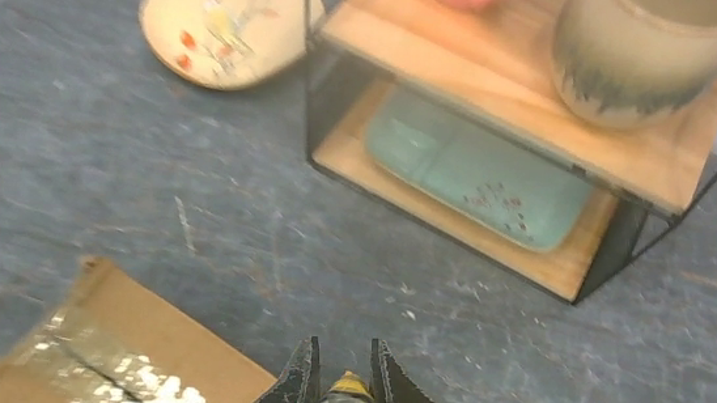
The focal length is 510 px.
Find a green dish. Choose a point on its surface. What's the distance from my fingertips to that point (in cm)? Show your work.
Where the fingertips would meet: at (348, 350), depth ≈ 14.9 cm
Green dish: at (512, 189), depth ≈ 49.9 cm
Forward = object depth - fingertip depth = 49.9 - 14.9 = 35.0 cm
Right of the fingertips ≈ 15.6 cm
Down from the fingertips ≈ -10.8 cm
Total distance = sqrt(forward^2 + right^2 + down^2) = sqrt(35.0^2 + 15.6^2 + (-10.8)^2) = 39.8 cm
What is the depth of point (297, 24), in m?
0.585
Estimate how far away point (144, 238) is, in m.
0.485
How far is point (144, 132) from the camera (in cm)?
53.2
